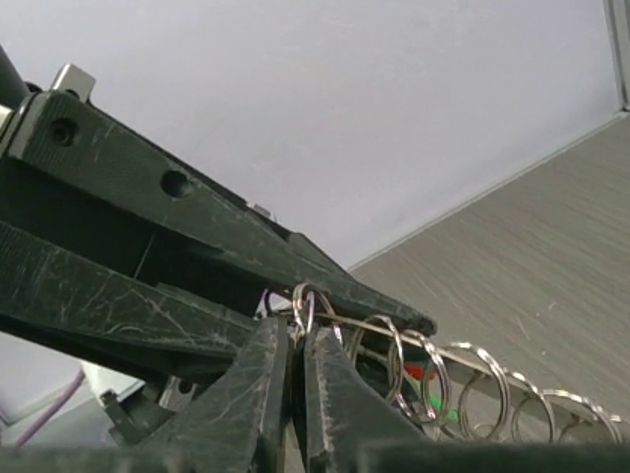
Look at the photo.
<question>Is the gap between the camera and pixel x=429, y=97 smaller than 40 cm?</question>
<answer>No</answer>
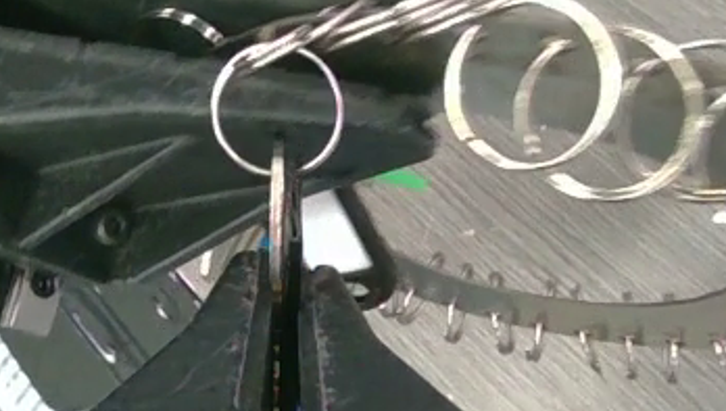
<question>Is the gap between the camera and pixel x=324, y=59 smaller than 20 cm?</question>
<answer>Yes</answer>
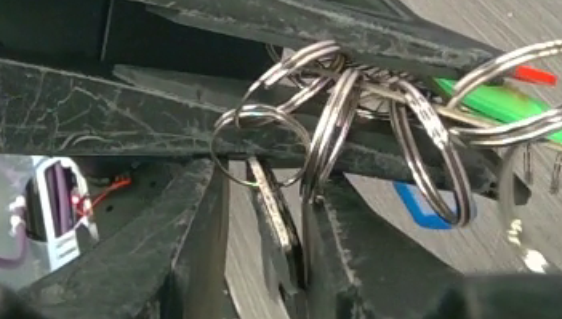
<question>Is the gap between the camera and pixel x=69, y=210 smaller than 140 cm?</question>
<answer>Yes</answer>
